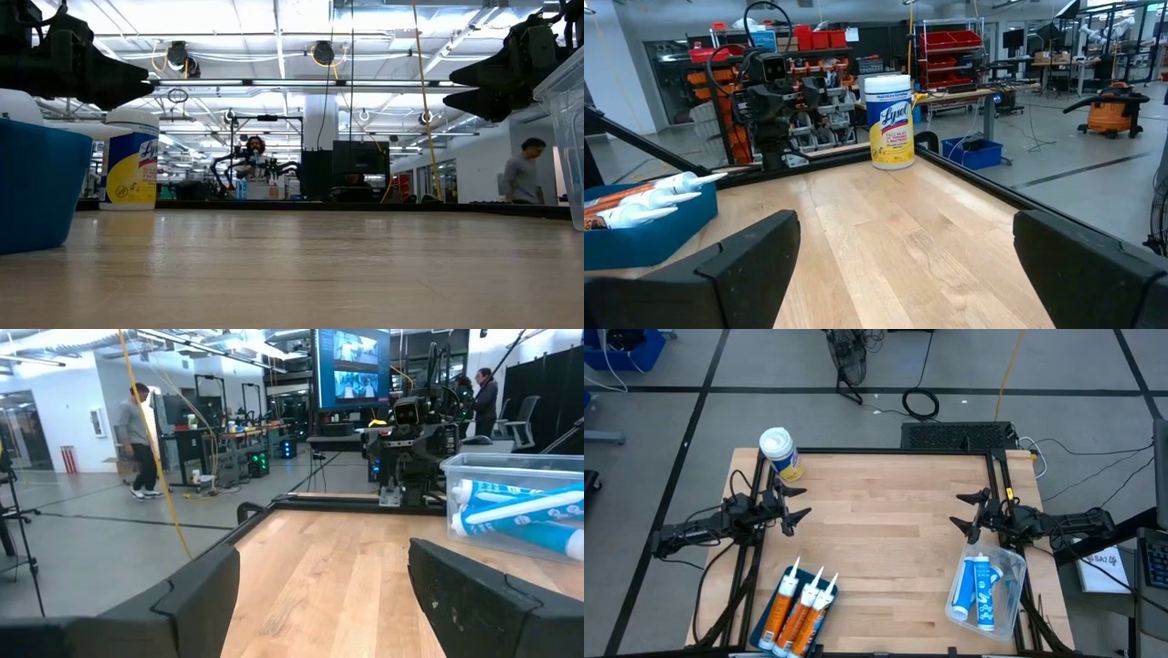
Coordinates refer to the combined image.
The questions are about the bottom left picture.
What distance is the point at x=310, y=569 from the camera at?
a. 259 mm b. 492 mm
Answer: b
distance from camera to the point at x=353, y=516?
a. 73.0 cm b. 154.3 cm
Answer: a
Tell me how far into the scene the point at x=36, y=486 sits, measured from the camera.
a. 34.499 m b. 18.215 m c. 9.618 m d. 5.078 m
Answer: d
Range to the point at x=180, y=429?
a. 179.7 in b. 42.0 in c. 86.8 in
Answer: a
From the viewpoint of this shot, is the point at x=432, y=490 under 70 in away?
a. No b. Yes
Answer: b
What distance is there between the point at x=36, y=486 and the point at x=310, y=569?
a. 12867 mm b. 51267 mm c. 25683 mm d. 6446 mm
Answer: d
